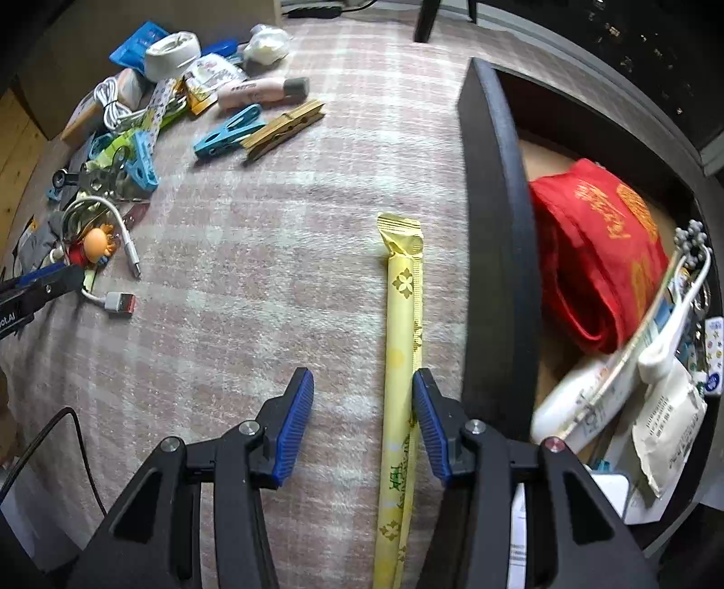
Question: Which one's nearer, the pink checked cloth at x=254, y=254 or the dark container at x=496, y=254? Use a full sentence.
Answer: Of the two, the pink checked cloth at x=254, y=254 and the dark container at x=496, y=254, the one nearest the camera is the dark container.

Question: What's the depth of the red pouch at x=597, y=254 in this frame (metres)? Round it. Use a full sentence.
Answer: Judging by eye, the red pouch at x=597, y=254 is 0.09 meters from the camera.

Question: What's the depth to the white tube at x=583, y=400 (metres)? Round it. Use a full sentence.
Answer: The white tube at x=583, y=400 has a depth from the camera of 0.10 meters.

